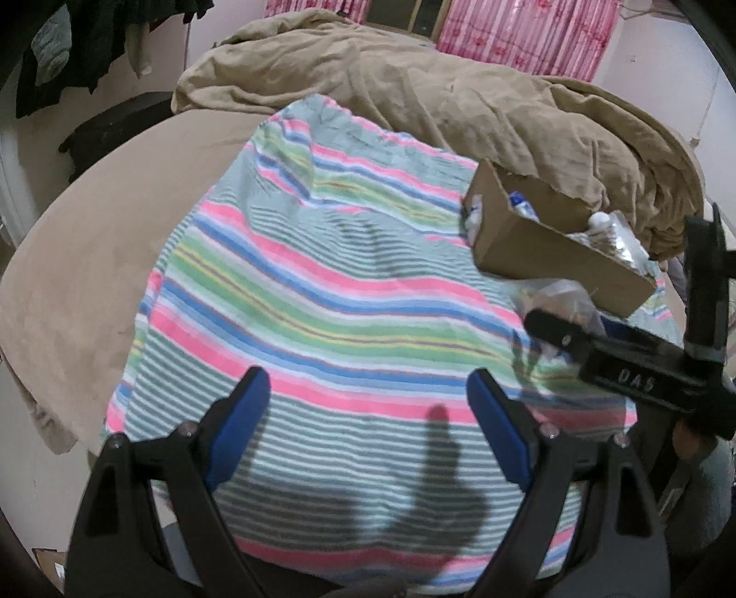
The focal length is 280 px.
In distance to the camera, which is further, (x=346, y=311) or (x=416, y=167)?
(x=416, y=167)

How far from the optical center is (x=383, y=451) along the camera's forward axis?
127 millimetres

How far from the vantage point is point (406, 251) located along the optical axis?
0.20m

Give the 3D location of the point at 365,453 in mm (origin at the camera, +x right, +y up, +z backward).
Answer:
(0, -78, -127)

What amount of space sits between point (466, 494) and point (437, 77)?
606 mm

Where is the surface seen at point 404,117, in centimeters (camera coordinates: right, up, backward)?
(6.0, 28.3, -37.4)

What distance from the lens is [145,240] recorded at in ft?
0.60

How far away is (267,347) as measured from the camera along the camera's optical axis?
0.508 feet

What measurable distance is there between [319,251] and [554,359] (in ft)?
0.66

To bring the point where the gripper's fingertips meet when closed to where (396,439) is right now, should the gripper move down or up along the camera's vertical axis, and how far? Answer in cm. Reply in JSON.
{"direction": "down", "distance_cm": 3.7}

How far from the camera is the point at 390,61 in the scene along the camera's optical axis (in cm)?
37.1

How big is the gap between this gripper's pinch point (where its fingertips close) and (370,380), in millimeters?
28

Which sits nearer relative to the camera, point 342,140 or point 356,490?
point 356,490

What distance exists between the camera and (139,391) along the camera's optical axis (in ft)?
0.33

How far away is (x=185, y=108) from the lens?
0.41 metres

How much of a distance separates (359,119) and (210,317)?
313 millimetres

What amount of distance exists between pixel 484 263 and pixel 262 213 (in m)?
0.19

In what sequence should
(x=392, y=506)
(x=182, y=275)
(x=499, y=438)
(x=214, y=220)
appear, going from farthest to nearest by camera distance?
(x=214, y=220)
(x=182, y=275)
(x=392, y=506)
(x=499, y=438)

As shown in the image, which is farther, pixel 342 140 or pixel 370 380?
pixel 342 140

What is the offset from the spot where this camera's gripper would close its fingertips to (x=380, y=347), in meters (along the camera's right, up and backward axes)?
(0.009, 0.006, -0.038)

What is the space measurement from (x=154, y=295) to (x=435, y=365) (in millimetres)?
165

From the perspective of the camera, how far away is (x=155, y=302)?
0.12 m

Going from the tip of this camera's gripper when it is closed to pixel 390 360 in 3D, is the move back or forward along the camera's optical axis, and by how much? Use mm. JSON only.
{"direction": "forward", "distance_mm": 32}

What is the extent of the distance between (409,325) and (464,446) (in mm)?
81

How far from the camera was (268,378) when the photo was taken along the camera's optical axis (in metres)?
0.12

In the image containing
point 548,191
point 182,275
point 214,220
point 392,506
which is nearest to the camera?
point 392,506

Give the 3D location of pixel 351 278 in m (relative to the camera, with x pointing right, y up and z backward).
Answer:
(-0.010, 0.014, -0.202)
